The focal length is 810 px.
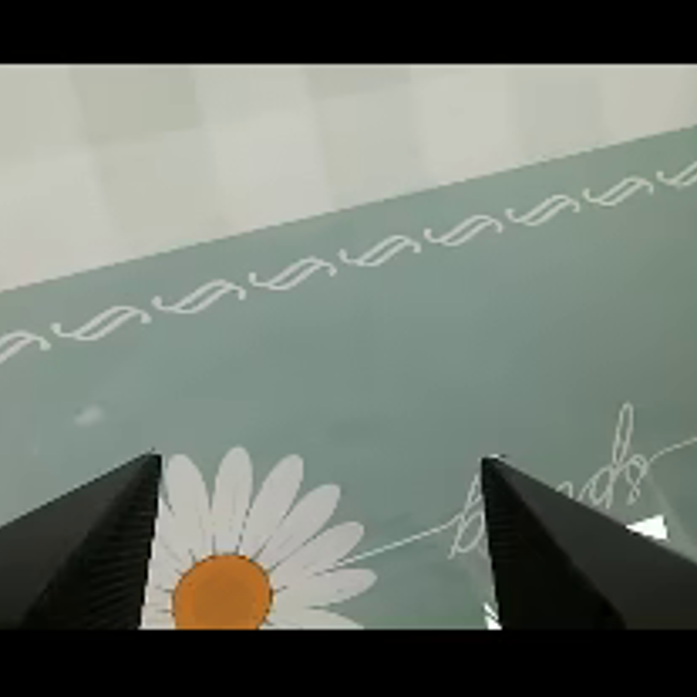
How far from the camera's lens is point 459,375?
32.0cm

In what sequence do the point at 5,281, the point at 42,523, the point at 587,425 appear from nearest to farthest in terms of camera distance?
1. the point at 42,523
2. the point at 5,281
3. the point at 587,425

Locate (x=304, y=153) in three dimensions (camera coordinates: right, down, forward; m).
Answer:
(-0.016, -0.070, 0.289)

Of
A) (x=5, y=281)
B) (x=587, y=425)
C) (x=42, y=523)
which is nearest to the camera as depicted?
(x=42, y=523)

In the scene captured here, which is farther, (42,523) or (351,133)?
(351,133)

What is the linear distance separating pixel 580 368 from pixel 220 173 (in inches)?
6.53

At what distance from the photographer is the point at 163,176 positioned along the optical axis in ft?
0.904

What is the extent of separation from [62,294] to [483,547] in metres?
0.191

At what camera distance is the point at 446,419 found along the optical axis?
32.0 centimetres

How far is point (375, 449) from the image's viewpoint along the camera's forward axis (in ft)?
1.026

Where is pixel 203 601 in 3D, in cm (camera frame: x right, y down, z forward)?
(-5.4, 9.4, 29.9)

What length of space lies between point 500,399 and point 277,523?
0.101m

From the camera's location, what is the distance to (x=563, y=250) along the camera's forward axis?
326 millimetres

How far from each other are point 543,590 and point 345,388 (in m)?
0.213

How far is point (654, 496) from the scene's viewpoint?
14.00 inches

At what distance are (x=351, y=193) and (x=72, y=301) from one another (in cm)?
10.6

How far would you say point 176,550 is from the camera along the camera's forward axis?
294 mm

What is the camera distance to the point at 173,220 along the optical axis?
0.279 m

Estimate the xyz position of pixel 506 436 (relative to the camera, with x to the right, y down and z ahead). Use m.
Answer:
(0.064, 0.036, 0.330)

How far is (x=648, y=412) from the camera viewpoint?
349 millimetres

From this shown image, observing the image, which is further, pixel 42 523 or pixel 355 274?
pixel 355 274

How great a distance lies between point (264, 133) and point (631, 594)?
235 millimetres
